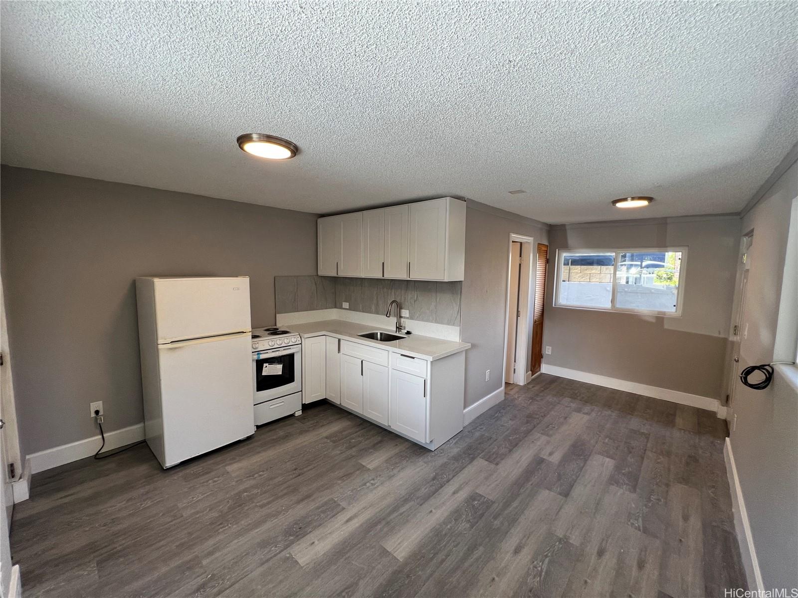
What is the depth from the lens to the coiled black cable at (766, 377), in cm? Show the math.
Edges: (739, 374), (797, 366)
True size across the line of sight ≈ 33.9 cm
Size in pixels = √((797 - 739)² + (374 - 366)²) = 59 px
Focal length ≈ 320 px
Distance = focal length · true size / size in pixels = 320 · 33.9 / 59 = 183.9 cm
